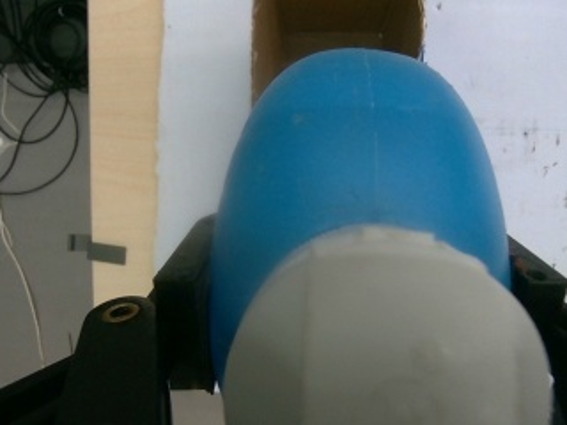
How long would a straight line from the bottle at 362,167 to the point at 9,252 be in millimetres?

1414 mm

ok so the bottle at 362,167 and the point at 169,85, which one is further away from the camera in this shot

the point at 169,85

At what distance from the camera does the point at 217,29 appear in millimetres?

380 mm

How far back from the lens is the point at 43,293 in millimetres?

1214 mm

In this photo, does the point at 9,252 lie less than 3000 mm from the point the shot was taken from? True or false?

true

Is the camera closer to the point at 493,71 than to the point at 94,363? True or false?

false

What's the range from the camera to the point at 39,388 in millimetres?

76 mm

